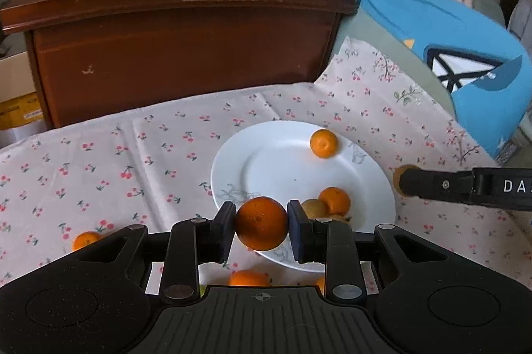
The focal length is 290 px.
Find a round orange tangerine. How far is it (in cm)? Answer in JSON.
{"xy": [261, 223], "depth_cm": 12.9}
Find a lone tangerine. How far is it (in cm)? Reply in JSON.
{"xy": [324, 143], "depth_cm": 33.3}
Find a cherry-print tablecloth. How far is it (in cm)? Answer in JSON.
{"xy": [109, 162], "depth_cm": 28.5}
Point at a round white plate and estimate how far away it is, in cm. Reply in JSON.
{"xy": [271, 165], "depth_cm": 32.5}
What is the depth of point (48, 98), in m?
0.28
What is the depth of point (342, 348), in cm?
4.2
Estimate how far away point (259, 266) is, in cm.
23.4
